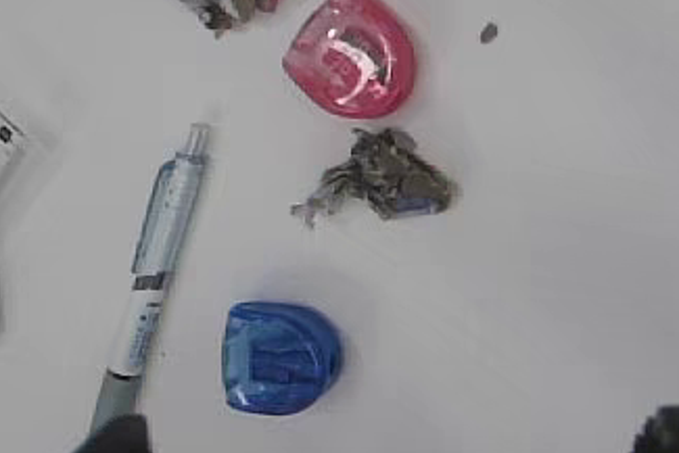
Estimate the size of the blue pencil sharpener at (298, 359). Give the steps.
Actual size ≈ 4.1 cm
Edges: (222, 359), (341, 359)
Size in the image = 341 - 222 = 119 px
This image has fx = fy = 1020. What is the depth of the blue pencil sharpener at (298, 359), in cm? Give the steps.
Distance = focal length · actual size / size in the image = 1020 · 4.1 / 119 = 35.1 cm
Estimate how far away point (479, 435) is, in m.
0.350
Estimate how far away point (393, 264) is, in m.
0.351
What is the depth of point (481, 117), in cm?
33.9
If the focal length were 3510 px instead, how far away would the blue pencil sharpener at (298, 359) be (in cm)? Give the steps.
Distance = focal length · actual size / size in the image = 3510 · 4.1 / 119 = 120.9 cm
